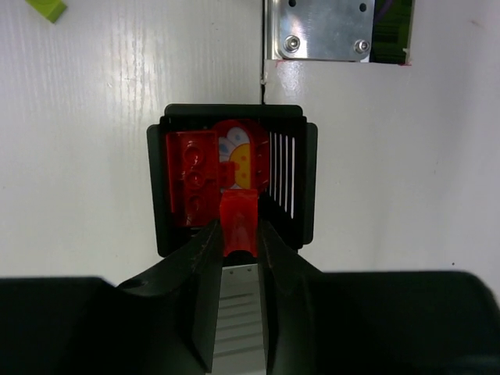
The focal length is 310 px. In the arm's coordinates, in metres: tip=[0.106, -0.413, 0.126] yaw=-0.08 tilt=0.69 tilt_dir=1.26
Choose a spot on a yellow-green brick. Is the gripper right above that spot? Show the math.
Yellow-green brick: at (52, 13)
Going straight down, the gripper lands at: (239, 225)
Error right in the picture ≈ -0.109 m
Error up in the picture ≈ 0.124 m
Picture right, in the arm's axes = (cos(yaw), sin(yaw)) = (cos(-0.08), sin(-0.08)) = (0.997, -0.080)
Picture up, in the arm's axes = (-sin(yaw), cos(yaw)) = (0.080, 0.997)
Move = error right · picture right + error up · picture up = -0.109 · (0.997, -0.080) + 0.124 · (0.080, 0.997) = (-0.099, 0.132) m
Target = tip + move = (0.106, -0.413) + (-0.099, 0.132) = (0.007, -0.281) m
Distance to move = √((-0.099)² + 0.132²) = 0.165 m
Lined up (within 0.02 m)? 0.165 ≥ 0.02, so no
